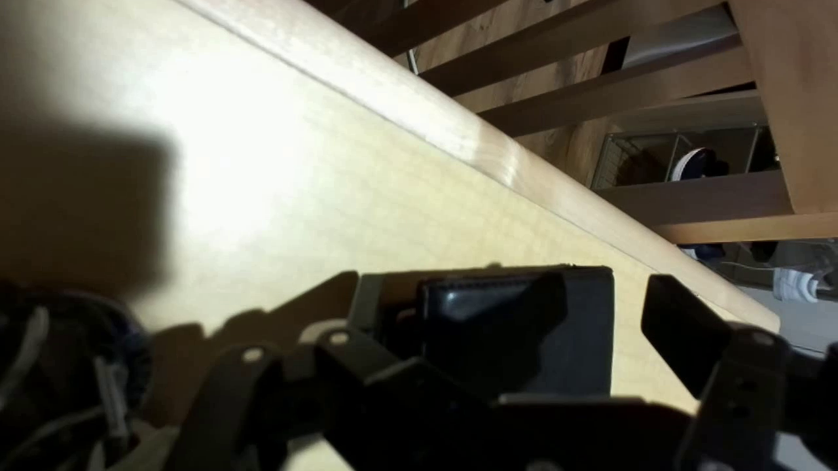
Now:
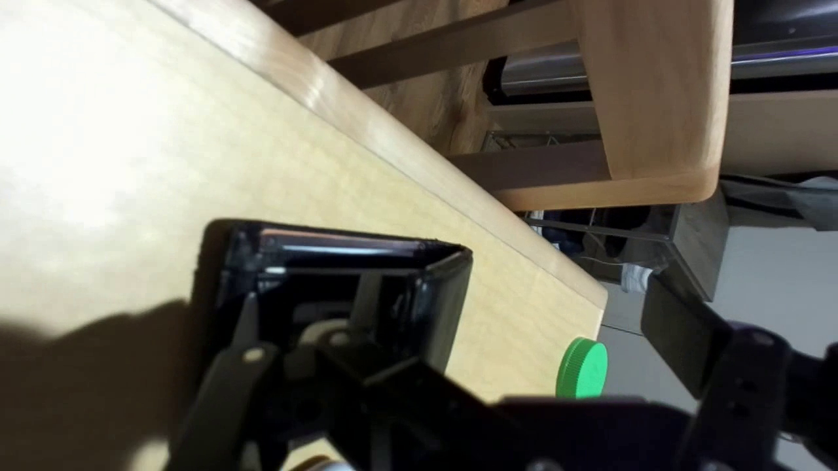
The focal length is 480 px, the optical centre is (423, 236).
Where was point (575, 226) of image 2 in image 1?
hidden
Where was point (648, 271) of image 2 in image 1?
[807, 276]
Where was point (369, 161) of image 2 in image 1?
[555, 223]
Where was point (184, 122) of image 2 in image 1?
[423, 217]
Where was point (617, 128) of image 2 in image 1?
[801, 164]
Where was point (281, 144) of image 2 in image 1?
[488, 222]
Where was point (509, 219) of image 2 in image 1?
[677, 256]
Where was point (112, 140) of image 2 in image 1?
[378, 241]
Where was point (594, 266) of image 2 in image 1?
[736, 271]
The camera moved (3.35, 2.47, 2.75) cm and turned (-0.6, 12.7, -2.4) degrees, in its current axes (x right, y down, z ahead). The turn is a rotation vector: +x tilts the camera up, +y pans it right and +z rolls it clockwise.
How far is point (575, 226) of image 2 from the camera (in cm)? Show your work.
Same point in image 1: hidden, so can't triangulate
Depth ≈ 129.0 cm
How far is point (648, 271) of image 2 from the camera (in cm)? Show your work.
Same point in image 1: (807, 276)
Lens distortion: small
With the camera's turn undone = (807, 276) rotated by (0.6, -12.7, 2.4) degrees = (655, 278)
Parallax in x = 655 - 648 = 7 px, too small to triangulate
Depth ≈ 145.5 cm
